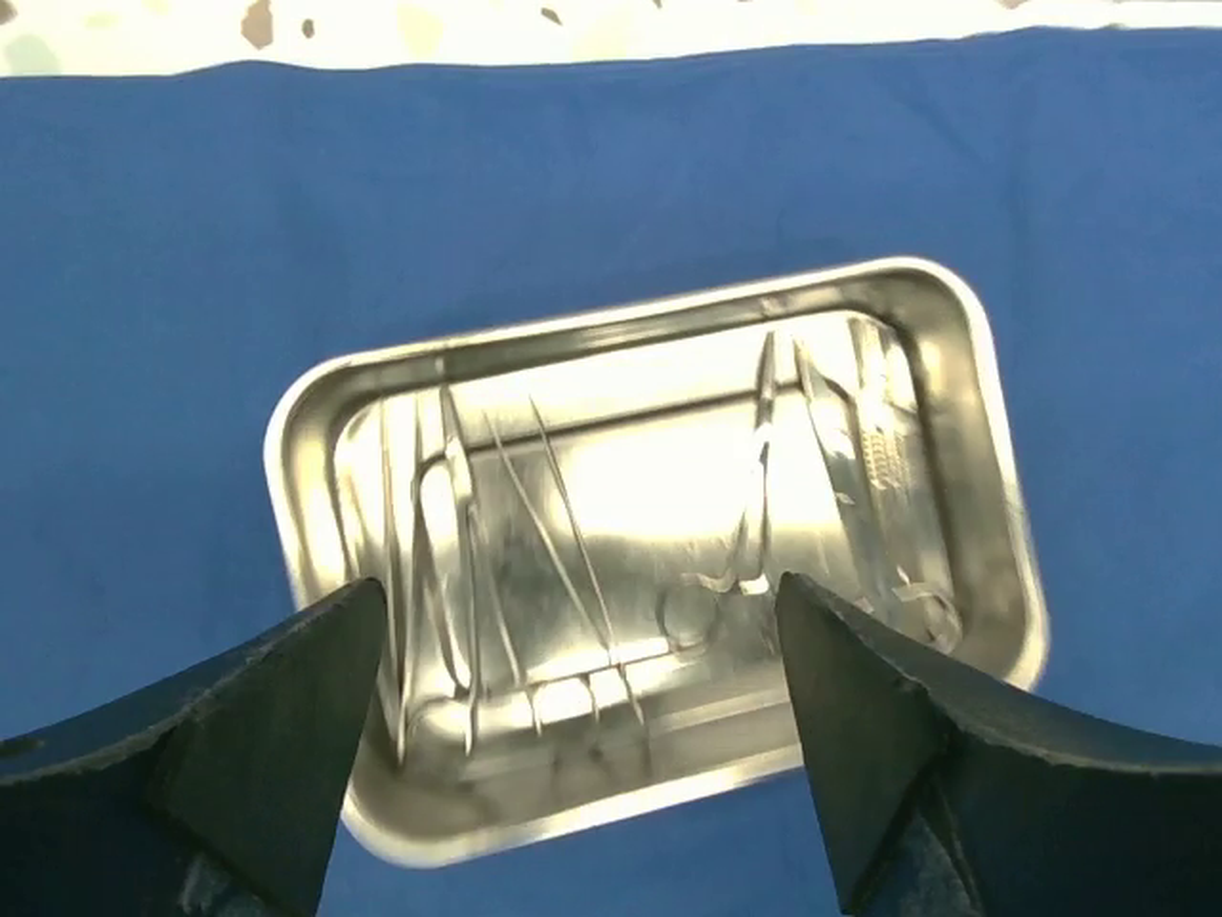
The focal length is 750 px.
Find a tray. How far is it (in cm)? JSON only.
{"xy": [579, 497], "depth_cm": 28.0}
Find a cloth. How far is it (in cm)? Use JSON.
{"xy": [214, 230], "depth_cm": 26.7}
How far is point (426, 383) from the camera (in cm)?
27.3
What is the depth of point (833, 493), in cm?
29.0
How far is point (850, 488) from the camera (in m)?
0.29
